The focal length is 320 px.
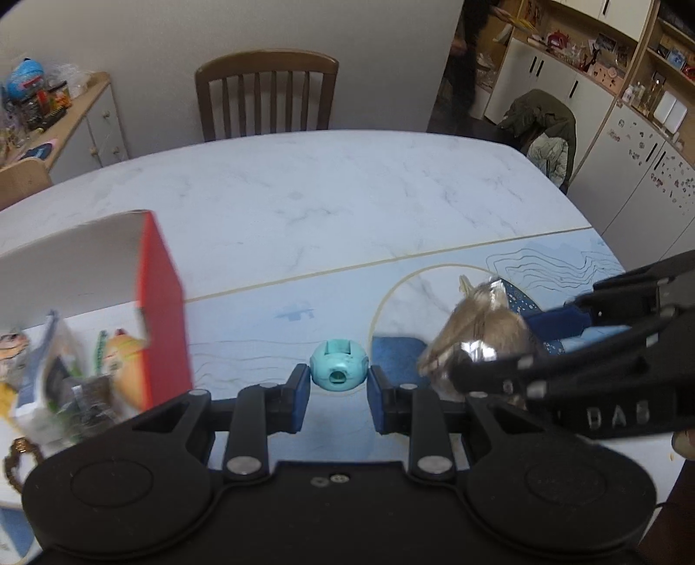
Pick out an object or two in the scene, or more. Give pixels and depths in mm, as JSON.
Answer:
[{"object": "table", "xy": [348, 209], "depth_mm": 379}, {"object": "teal ball", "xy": [339, 367], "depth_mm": 132}]

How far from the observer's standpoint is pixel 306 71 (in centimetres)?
77.6

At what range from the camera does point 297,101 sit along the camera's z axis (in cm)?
88.5

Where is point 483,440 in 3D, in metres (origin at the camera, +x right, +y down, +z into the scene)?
(0.035, 0.037, 0.071)

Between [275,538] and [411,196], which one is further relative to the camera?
[411,196]

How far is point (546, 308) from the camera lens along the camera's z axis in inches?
13.18

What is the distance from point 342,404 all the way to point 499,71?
2726mm

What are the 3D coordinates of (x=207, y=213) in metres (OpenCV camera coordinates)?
(-0.160, -0.095, 0.349)

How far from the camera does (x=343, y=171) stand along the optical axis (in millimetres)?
423

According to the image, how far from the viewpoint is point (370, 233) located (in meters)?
0.36

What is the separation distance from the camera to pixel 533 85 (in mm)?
1621

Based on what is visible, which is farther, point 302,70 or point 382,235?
point 302,70

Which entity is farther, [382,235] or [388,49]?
[388,49]

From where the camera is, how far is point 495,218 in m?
0.42

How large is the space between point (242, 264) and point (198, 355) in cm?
10.5

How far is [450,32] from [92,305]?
1265 mm

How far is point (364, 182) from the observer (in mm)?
414

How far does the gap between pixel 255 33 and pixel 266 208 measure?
760 millimetres
